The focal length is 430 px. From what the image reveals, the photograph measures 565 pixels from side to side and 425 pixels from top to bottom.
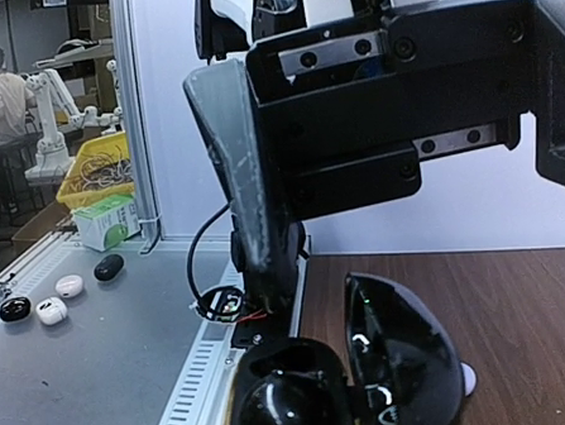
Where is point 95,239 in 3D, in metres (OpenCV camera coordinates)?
(-0.357, 0.051, 0.765)

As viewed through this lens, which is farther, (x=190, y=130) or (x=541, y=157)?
(x=190, y=130)

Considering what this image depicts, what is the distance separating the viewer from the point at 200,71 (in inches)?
4.98

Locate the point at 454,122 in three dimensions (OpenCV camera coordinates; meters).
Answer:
(0.063, -0.033, 0.147)

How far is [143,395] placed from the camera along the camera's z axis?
431 millimetres

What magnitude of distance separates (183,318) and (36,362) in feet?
0.704

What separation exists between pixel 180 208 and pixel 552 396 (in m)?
0.665

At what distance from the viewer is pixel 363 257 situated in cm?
70.0

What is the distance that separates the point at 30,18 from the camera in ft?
11.868

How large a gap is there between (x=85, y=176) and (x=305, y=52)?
37.44 inches

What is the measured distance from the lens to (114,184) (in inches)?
35.41

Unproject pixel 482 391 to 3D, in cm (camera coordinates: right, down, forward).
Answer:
(21.5, 19.2, 40.0)

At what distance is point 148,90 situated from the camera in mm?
699

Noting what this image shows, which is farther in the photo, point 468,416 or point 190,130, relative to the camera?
point 190,130

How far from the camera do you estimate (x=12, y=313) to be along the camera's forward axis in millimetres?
553

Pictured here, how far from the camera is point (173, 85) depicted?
0.691 meters

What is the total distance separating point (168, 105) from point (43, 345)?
437 millimetres

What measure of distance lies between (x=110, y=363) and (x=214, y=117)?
46.6 cm

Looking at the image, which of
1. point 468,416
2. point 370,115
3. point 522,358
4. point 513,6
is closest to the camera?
point 513,6

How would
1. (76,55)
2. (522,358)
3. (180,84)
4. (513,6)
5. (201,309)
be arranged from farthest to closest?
(76,55) → (180,84) → (201,309) → (522,358) → (513,6)

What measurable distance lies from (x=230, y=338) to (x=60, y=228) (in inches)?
22.82

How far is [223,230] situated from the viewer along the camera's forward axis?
0.778 meters

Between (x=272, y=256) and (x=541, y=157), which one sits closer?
(x=272, y=256)
